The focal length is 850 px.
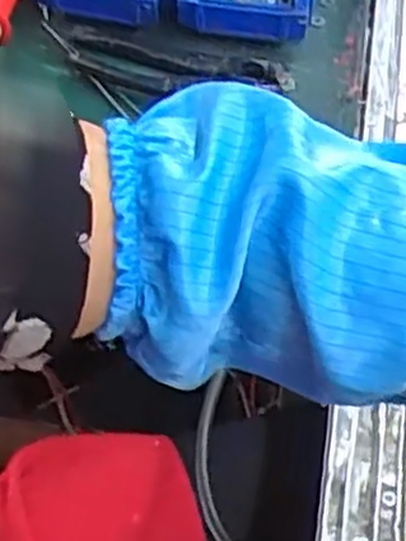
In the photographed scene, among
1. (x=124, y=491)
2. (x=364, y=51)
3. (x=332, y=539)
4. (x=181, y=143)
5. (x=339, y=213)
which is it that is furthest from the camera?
(x=364, y=51)

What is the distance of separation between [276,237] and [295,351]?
0.160 ft

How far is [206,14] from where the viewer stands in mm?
643

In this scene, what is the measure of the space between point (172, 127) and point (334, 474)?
0.26m

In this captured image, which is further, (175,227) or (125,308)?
(125,308)

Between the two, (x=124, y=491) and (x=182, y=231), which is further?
(x=124, y=491)

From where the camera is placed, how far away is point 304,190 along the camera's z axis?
10.39 inches

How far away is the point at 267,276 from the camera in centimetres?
28.5

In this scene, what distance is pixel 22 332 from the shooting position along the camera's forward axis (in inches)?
11.40

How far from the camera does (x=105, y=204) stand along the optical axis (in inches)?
11.08

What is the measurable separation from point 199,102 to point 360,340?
108 mm

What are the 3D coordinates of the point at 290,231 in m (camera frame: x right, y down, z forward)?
(0.028, -0.013, 0.266)

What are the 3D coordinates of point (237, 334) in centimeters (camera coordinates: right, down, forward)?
(1.3, 2.4, 32.3)

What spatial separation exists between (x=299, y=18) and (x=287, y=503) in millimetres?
391

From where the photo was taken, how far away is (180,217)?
0.27 m

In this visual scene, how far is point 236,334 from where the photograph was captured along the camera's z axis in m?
0.32

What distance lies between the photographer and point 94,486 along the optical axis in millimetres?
611

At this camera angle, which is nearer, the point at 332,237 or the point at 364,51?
the point at 332,237

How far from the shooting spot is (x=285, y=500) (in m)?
0.71

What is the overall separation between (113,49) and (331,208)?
0.43 metres

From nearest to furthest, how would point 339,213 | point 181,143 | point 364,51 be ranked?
point 339,213 < point 181,143 < point 364,51

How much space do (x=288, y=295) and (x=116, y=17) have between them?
1.443 feet

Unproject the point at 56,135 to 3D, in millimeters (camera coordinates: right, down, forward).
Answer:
(-50, -46, 291)
